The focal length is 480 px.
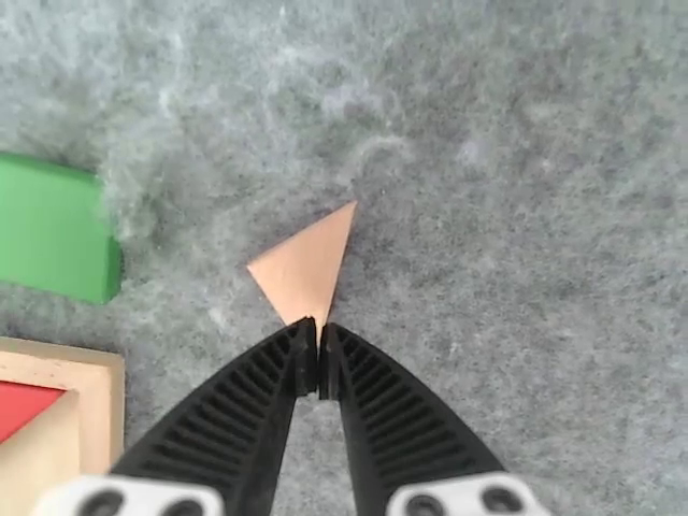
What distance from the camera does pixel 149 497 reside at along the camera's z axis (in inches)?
2.82

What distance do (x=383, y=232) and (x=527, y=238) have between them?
4.0cm

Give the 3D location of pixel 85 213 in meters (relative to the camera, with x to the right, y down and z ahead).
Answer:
(-0.071, -0.012, 0.129)

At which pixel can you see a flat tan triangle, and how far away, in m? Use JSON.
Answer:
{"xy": [306, 263], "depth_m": 0.133}

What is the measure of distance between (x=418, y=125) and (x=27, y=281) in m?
0.117

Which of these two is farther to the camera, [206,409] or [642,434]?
[642,434]

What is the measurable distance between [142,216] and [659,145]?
143 millimetres

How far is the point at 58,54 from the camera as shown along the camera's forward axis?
0.428ft

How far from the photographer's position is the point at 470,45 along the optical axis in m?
0.125

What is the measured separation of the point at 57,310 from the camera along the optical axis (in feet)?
0.485

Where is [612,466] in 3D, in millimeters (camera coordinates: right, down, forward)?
(79, 64, 149)

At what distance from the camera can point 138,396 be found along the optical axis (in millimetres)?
153

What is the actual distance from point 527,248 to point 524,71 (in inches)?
1.85

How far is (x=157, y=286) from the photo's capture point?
5.68 inches

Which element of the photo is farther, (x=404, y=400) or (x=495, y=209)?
(x=495, y=209)

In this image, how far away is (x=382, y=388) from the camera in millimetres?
104

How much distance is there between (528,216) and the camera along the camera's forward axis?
0.134 metres

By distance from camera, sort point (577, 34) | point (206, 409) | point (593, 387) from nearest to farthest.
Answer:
point (206, 409), point (577, 34), point (593, 387)
